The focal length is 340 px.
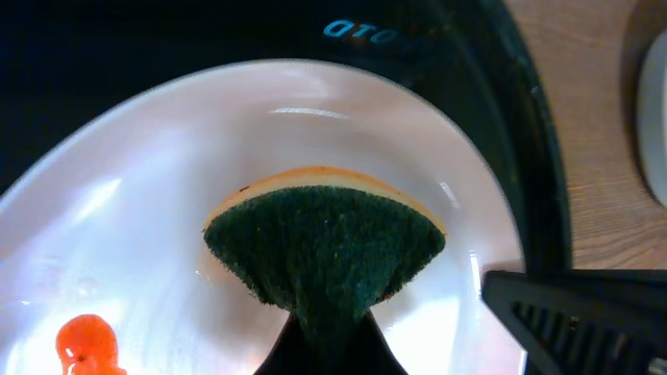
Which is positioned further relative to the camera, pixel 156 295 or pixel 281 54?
pixel 281 54

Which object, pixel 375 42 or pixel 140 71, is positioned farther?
pixel 375 42

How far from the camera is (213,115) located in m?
0.110

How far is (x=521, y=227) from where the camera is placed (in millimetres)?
204

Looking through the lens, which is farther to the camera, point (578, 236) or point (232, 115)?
point (578, 236)

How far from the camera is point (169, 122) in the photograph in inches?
4.12

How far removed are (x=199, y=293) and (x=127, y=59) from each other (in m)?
0.078

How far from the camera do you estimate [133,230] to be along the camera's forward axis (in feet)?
0.347

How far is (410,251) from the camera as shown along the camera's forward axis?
0.082 m

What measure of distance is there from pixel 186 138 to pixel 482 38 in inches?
6.09

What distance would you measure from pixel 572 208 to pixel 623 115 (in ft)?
0.378

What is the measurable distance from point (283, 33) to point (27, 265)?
0.365 ft

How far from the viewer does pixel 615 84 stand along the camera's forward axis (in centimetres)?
27.7

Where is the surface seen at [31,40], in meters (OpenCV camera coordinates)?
(-0.085, -0.041, 0.094)

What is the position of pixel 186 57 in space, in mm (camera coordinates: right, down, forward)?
(-50, -44, 114)

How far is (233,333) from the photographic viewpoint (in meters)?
0.115

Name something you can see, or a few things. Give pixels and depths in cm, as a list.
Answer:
- plate (156, 207): 10.8 cm

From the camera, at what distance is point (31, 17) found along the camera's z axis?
9.4cm
